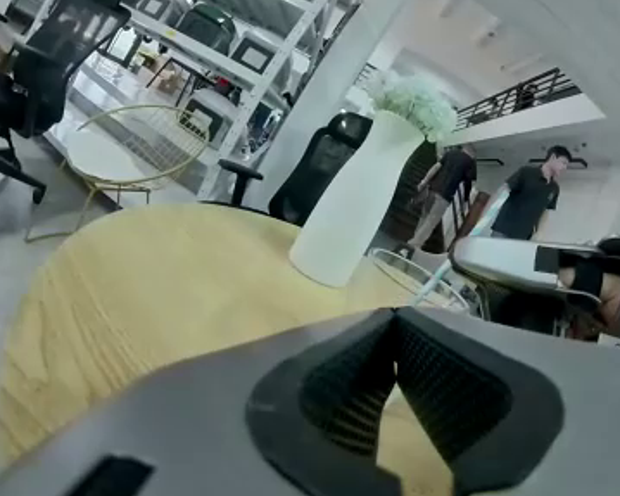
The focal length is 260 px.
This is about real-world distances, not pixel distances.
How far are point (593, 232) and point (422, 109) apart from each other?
401.1cm

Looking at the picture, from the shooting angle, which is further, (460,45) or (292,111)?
(460,45)

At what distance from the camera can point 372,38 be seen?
4.158 ft

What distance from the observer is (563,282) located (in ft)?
0.408

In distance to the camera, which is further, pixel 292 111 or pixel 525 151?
pixel 525 151

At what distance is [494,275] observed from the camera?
15.2 centimetres

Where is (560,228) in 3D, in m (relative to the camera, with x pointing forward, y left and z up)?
(2.763, -3.642, 0.069)

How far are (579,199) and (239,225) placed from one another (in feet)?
14.823

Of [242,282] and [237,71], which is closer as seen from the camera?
[242,282]

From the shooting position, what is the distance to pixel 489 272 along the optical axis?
154 millimetres

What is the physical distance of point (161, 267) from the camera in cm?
23.2

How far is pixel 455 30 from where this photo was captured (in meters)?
4.770

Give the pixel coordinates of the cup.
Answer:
(418,280)

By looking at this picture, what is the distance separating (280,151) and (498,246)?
1.549 metres

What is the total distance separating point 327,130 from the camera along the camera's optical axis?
129.4 cm

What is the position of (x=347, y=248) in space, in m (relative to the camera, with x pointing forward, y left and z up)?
(0.334, -0.047, -0.001)

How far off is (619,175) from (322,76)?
4050 millimetres

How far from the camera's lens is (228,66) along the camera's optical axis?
3.373 ft
